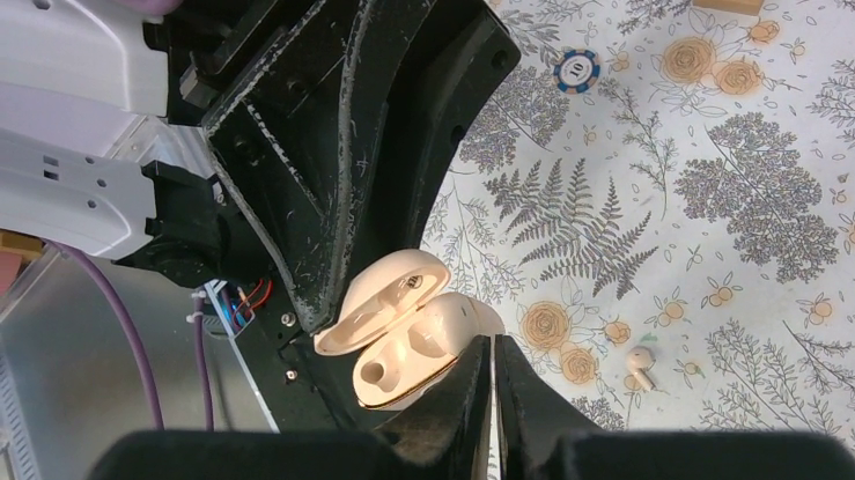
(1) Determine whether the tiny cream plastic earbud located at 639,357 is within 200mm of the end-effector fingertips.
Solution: no
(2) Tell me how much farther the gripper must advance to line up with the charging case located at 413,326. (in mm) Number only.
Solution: 11
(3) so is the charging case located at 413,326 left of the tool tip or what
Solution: yes
